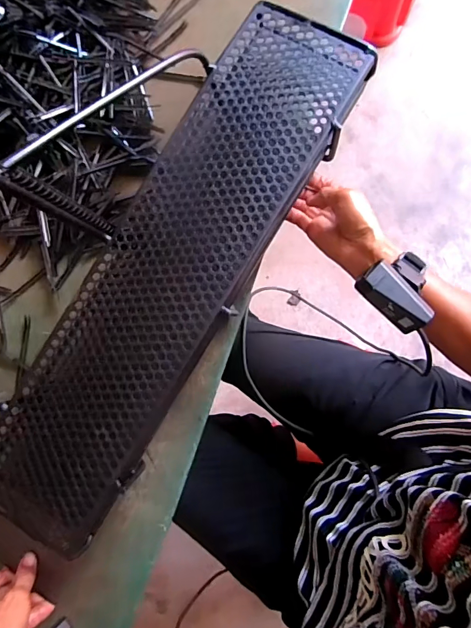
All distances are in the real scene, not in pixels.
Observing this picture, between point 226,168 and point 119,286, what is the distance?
0.165 meters

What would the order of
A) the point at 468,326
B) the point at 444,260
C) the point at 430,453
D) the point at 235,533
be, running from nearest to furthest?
the point at 468,326
the point at 430,453
the point at 235,533
the point at 444,260

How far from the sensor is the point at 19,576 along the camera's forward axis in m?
0.445

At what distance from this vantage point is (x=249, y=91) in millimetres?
413

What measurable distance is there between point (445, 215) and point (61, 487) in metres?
0.999

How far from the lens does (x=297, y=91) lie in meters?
0.407

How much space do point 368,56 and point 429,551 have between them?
43.6 centimetres

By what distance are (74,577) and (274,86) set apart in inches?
23.28

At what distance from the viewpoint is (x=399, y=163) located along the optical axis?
0.991 m

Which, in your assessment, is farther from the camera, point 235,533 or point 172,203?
point 235,533

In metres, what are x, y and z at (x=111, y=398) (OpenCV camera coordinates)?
(-0.125, 0.085, 0.418)

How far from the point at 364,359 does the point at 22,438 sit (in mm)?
413

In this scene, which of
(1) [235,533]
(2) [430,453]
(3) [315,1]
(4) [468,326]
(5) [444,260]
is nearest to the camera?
(4) [468,326]

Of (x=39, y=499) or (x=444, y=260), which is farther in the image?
(x=444, y=260)

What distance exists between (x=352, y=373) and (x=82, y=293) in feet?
1.101

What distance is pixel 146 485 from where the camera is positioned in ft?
1.604

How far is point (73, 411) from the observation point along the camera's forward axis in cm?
42.3

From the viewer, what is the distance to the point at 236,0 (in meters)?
0.490

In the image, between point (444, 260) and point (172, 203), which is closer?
point (172, 203)

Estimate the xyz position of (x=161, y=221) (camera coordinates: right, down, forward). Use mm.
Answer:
(-76, -98, 421)

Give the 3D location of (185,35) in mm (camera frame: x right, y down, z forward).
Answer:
(-61, -348, 493)

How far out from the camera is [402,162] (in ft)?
3.248

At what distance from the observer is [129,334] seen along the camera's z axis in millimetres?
420
